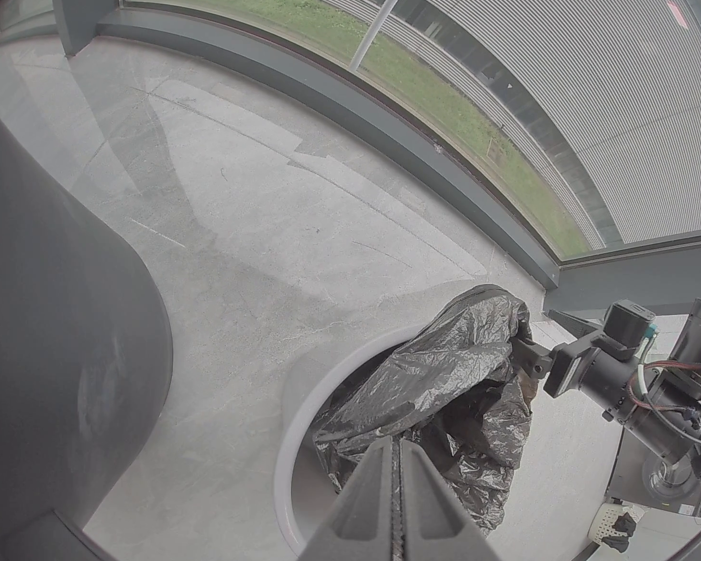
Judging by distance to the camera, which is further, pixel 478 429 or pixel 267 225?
pixel 267 225

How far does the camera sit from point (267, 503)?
0.294m

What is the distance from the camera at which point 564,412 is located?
588 mm

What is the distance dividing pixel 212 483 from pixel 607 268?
37.41 inches

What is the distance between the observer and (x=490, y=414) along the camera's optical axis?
0.583 ft

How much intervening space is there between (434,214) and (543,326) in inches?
18.73

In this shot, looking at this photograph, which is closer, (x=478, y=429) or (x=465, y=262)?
(x=478, y=429)

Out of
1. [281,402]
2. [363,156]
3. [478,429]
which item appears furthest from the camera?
[363,156]

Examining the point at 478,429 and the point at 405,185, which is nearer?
the point at 478,429

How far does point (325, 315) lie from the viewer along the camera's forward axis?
1.239ft

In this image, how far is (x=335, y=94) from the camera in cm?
39.3

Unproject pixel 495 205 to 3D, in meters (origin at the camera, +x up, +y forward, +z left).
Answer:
(0.178, 0.496, -0.320)

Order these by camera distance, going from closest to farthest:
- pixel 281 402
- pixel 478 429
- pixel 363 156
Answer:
pixel 478 429 → pixel 281 402 → pixel 363 156

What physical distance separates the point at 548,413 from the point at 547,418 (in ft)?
0.052

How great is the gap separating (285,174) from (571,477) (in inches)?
56.96

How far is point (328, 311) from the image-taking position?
380 millimetres

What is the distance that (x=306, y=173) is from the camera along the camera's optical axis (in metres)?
0.401

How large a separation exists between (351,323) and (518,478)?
2.300ft

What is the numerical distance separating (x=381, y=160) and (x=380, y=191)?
0.070m

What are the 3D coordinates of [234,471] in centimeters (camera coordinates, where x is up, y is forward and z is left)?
(-27.0, 29.1, 18.3)

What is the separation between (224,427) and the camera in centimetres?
30.1

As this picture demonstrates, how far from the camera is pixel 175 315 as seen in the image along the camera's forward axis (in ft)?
1.010

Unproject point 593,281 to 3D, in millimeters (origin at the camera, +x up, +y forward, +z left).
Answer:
(20, 464, -627)
